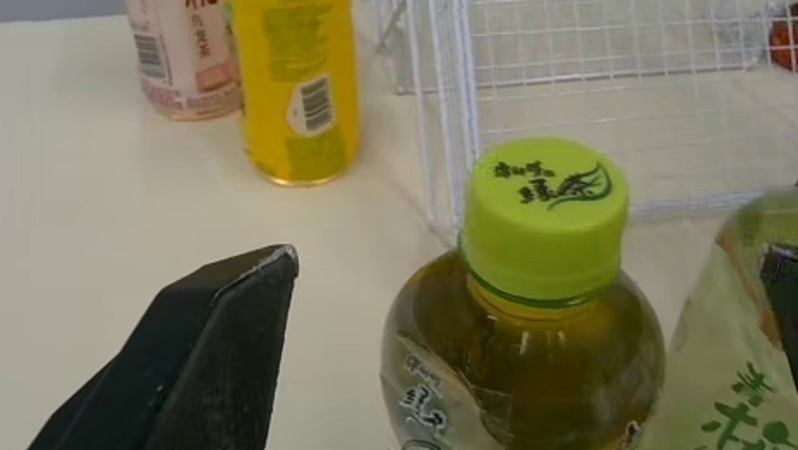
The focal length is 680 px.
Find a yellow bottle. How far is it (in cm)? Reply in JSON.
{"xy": [285, 28], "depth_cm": 30.3}
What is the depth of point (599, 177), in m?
0.126
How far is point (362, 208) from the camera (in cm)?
35.7
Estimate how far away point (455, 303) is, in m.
0.139
